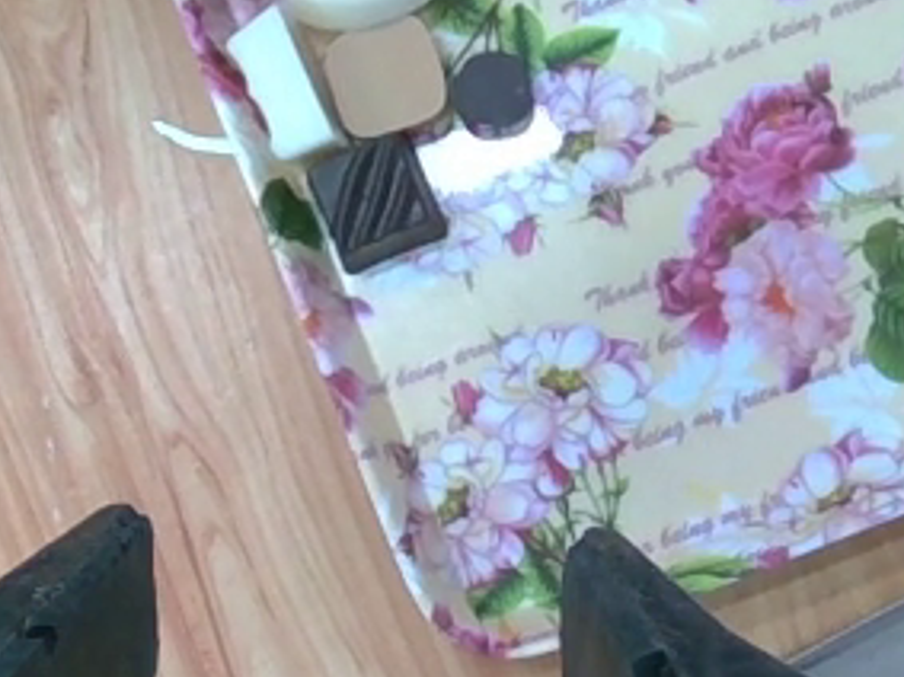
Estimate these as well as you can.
**Camera-frame coordinates of the tan square (x right, y up, z backward), in inches?**
(-0.2, 2.8, -12.8)

**What is the position of the small dark round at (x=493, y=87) expressed in the camera frame? Axes: x right, y up, z backward. Answer in inches.**
(0.8, 2.7, -12.7)

